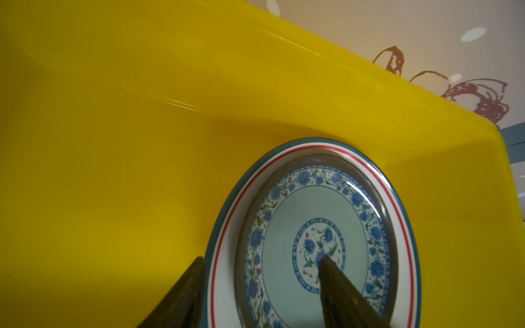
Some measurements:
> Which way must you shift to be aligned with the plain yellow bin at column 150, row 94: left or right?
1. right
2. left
2.
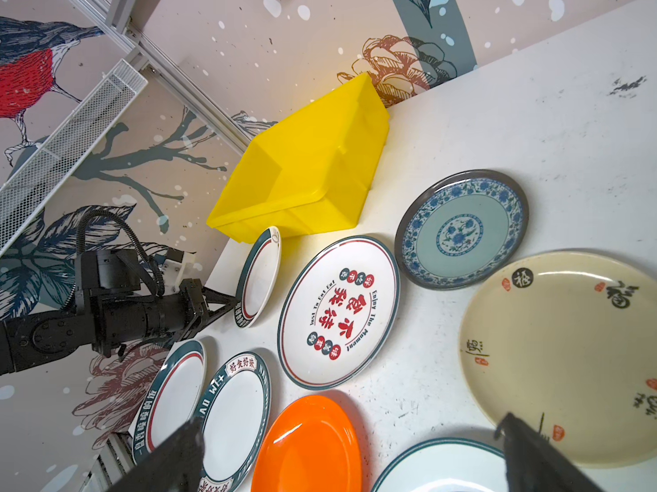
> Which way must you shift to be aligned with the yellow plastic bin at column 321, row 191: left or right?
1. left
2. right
1.
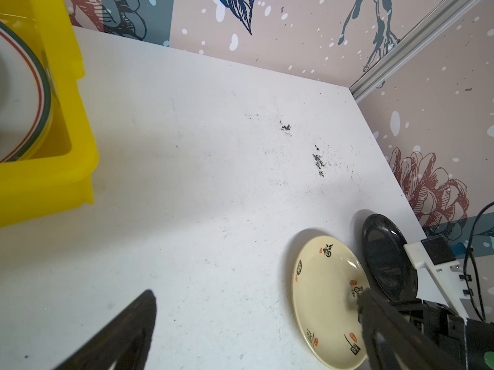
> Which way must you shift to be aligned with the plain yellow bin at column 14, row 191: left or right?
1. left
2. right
1.
